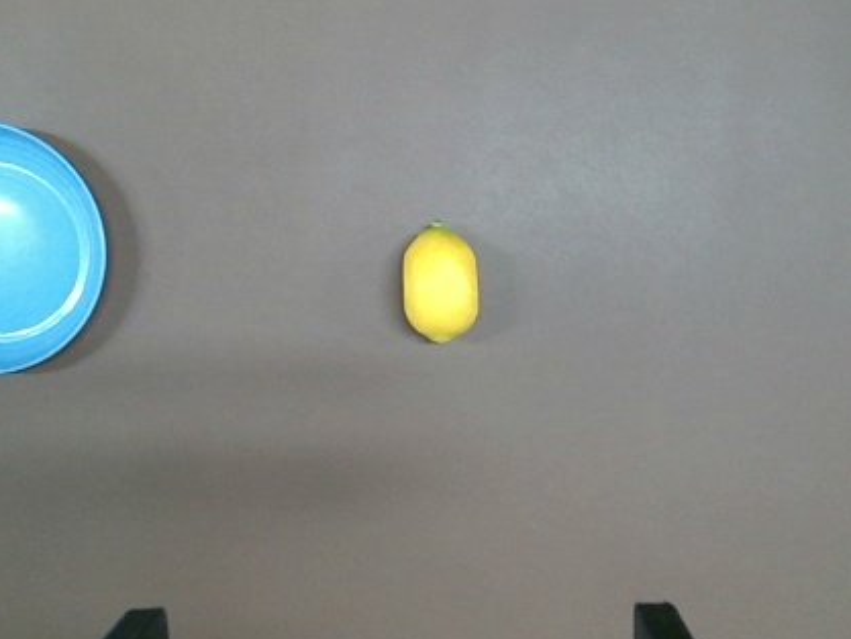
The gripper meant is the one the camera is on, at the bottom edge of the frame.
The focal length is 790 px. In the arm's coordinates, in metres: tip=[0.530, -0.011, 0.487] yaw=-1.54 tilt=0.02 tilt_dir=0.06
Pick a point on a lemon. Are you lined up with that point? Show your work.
Lemon: pixel (439, 282)
Where the gripper would land: (437, 345)
Offset right in the image ≈ 0.003 m
Offset up in the image ≈ 0.054 m
Image right, in the arm's axes = (cos(yaw), sin(yaw)) = (cos(-1.54), sin(-1.54)) = (0.031, -1.000)
Image up, in the arm's axes = (-sin(yaw), cos(yaw)) = (1.000, 0.031)
Move = offset right × image right + offset up × image up = 0.003 × (0.031, -1.000) + 0.054 × (1.000, 0.031) = (0.054, -0.001) m
Goal = tip + move = (0.530, -0.011) + (0.054, -0.001) = (0.584, -0.012) m
Length of the move = √(0.054² + (-0.001)²) = 0.054 m
Lined up (within 0.02 m)? 0.054 ≥ 0.02, so no
